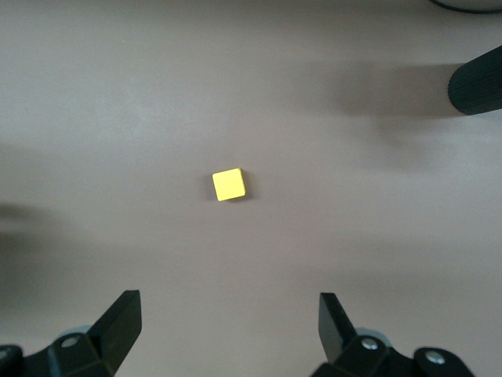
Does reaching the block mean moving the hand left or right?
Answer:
left
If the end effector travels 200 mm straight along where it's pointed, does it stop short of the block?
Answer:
yep
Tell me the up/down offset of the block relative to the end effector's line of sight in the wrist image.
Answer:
up: 24 mm
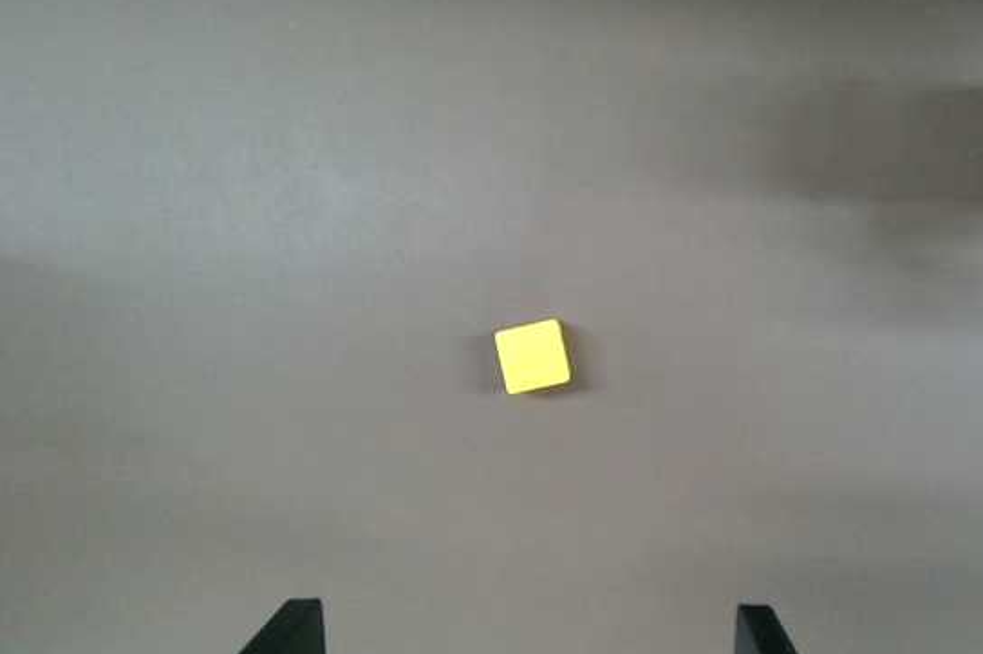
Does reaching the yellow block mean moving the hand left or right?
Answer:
left
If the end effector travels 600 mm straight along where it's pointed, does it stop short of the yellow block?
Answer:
nope
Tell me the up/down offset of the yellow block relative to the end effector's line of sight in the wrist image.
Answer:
up: 23 mm
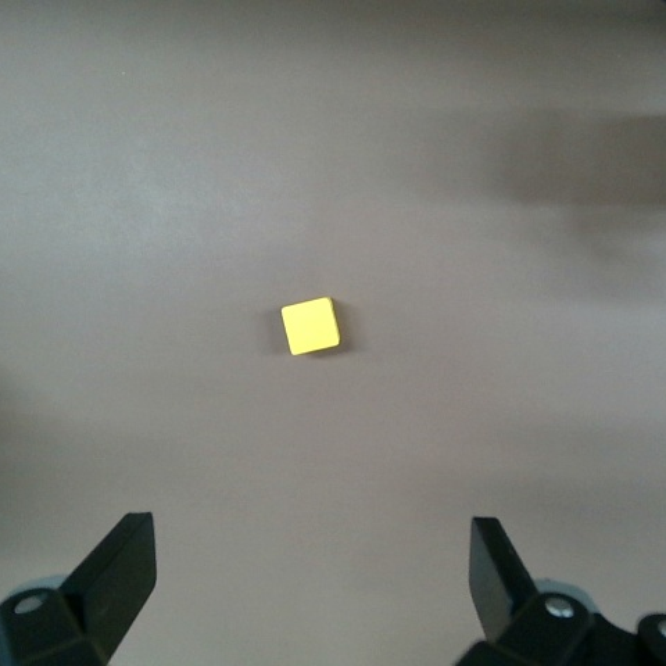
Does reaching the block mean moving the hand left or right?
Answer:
left
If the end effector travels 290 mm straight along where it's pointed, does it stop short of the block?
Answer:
yep
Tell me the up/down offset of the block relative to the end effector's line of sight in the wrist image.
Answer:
up: 24 mm
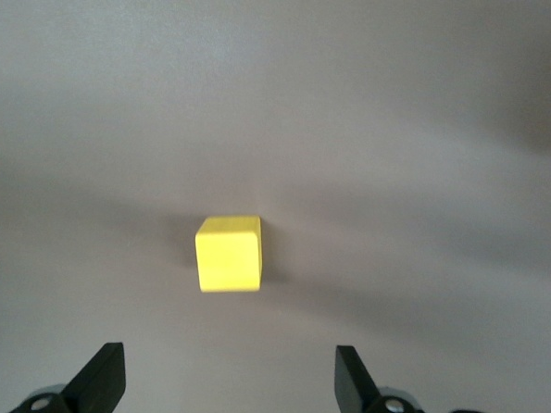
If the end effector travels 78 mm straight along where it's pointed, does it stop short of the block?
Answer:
yep
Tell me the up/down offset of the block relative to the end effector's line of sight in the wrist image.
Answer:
up: 23 mm
